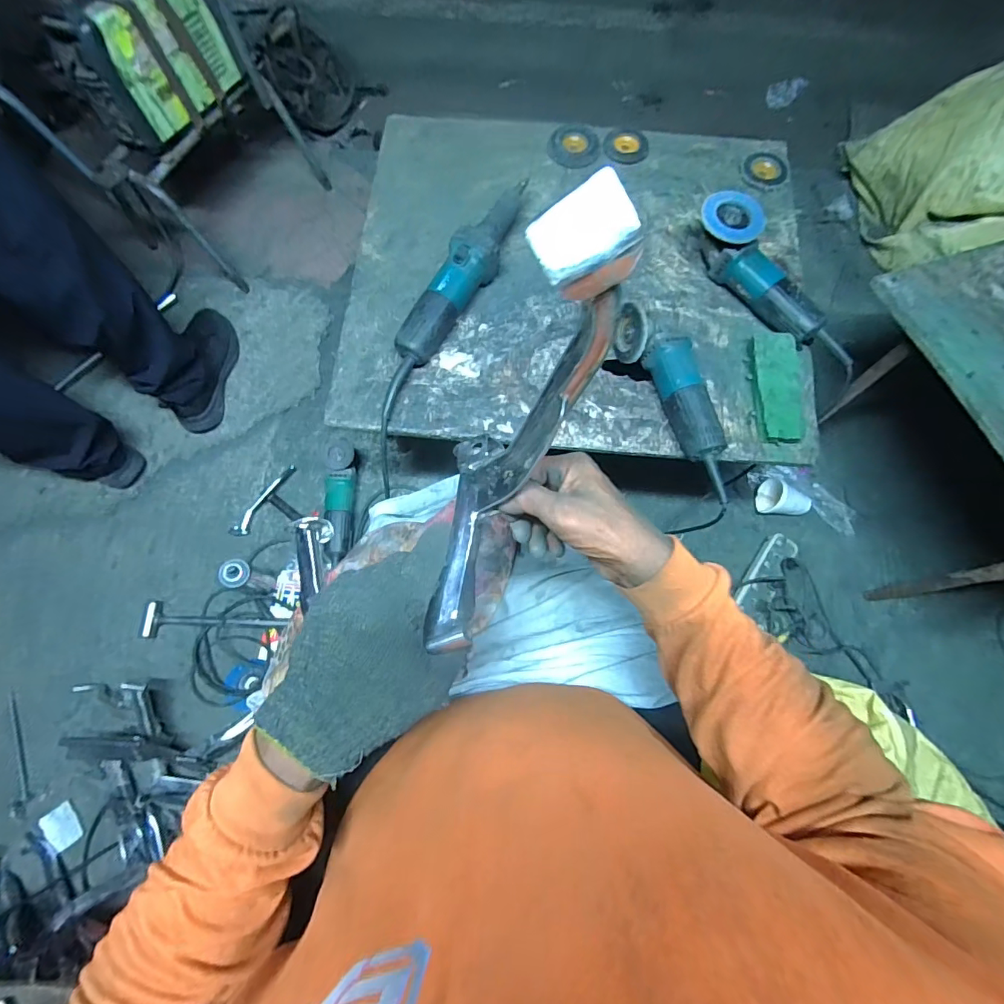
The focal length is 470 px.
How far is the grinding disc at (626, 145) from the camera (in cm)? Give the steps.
Edge pixels: (603, 146), (648, 146)
True span: about 8.4 cm
Span in the image = 648 - 603 = 45 px
Distance from the camera = focal length * true span / span in the image = 470 * 8.4 / 45 = 87.7 cm
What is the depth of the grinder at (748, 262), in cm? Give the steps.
Edge pixels: (718, 192), (803, 344)
True span: about 27.7 cm
Span in the image = sqrt((803 - 718)^2 + (344 - 192)^2) = 174 px
Distance from the camera = focal length * true span / span in the image = 470 * 27.7 / 174 = 74.8 cm
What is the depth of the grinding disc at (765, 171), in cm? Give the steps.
Edge pixels: (742, 169), (787, 169)
True span: about 8.2 cm
Span in the image = 787 - 742 = 45 px
Distance from the camera = focal length * true span / span in the image = 470 * 8.2 / 45 = 85.6 cm
